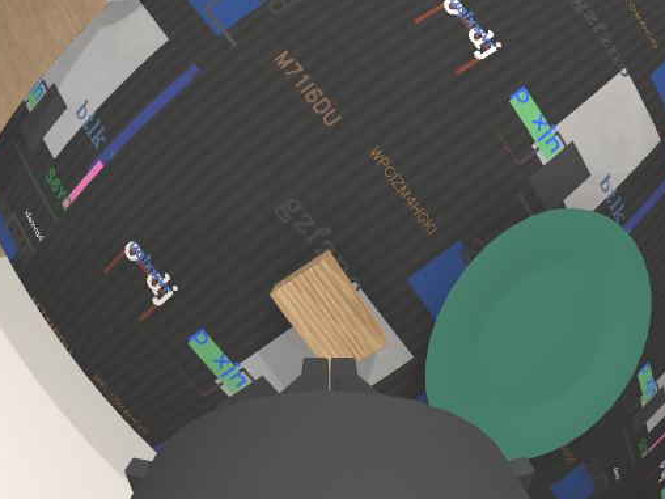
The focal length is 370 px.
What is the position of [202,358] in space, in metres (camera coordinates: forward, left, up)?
(0.252, 0.095, -0.080)

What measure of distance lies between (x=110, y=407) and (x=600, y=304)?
611 millimetres

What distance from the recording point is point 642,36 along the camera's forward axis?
0.21m

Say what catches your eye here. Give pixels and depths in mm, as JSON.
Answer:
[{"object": "block", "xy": [329, 311], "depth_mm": 219}, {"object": "plate", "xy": [541, 332], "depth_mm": 245}]

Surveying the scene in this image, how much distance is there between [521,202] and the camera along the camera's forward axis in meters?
0.23

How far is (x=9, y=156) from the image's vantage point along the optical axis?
22.6cm

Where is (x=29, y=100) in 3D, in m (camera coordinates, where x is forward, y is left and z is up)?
(0.218, 0.253, 0.124)

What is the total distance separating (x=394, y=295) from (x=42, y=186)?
11.24 inches

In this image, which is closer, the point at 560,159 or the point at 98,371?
the point at 560,159

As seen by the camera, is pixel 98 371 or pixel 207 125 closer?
pixel 207 125

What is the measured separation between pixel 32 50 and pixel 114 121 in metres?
1.22

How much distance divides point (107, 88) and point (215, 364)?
0.719 ft

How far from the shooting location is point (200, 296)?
24.4cm

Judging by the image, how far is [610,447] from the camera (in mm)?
273

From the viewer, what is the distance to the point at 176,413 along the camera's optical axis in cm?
26.1

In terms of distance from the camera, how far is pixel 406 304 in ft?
0.80

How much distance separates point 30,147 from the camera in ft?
0.74
